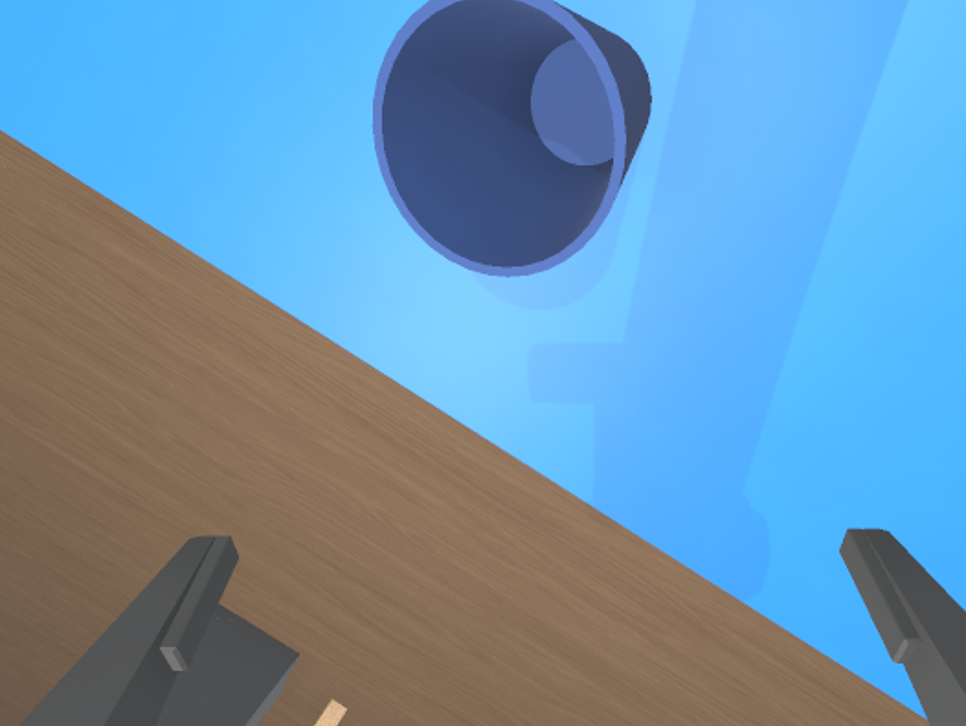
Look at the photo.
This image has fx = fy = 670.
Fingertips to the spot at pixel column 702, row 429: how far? 23.9 cm
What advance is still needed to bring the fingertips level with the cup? 20.4 cm
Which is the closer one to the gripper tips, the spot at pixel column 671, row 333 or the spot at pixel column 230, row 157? the spot at pixel column 671, row 333
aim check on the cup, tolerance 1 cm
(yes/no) no
